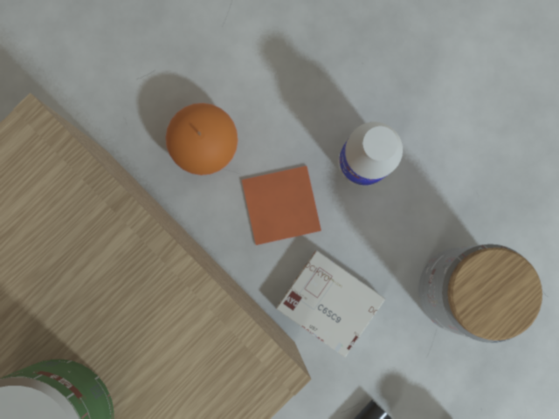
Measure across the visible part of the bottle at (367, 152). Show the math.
Physical size ≈ 4.8 cm
Endpoints: (351, 135), (388, 173)
Size in pixels = √((388 − 351)² + (173 − 135)²) = 53 px
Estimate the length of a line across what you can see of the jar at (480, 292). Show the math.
Physical size ≈ 8.2 cm
Endpoints: (480, 244), (480, 340)
Size in pixels = 340 − 244 = 96 px
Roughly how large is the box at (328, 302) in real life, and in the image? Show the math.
Physical size ≈ 8.2 cm
Endpoints: (295, 279), (364, 327)
Size in pixels = √((364 − 295)² + (327 − 279)²) = 84 px
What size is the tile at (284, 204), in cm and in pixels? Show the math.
Physical size ≈ 6.5 cm
Endpoints: (249, 212), (313, 198)
Size in pixels = √((313 − 249)² + (212 − 198)²) = 66 px
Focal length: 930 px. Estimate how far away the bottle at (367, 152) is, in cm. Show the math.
Distance from the camera = focal length × physical size / size in pixels = 930 × 4.8 / 53 = 84.2 cm
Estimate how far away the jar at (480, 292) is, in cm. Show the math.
Distance from the camera = focal length × physical size / size in pixels = 930 × 8.2 / 96 = 79.4 cm
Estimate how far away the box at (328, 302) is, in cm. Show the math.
Distance from the camera = focal length × physical size / size in pixels = 930 × 8.2 / 84 = 90.8 cm
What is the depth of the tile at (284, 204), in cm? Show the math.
Distance from the camera = focal length × physical size / size in pixels = 930 × 6.5 / 66 = 91.6 cm
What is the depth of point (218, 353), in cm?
61.0
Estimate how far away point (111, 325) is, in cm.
61.0
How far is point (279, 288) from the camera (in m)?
0.922
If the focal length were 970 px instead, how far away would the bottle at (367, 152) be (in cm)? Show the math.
Distance from the camera = focal length × physical size / size in pixels = 970 × 4.8 / 53 = 87.8 cm
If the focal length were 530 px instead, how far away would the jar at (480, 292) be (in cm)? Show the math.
Distance from the camera = focal length × physical size / size in pixels = 530 × 8.2 / 96 = 45.3 cm
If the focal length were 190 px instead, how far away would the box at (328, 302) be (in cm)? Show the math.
Distance from the camera = focal length × physical size / size in pixels = 190 × 8.2 / 84 = 18.5 cm
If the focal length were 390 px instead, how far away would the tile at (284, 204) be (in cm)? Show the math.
Distance from the camera = focal length × physical size / size in pixels = 390 × 6.5 / 66 = 38.4 cm
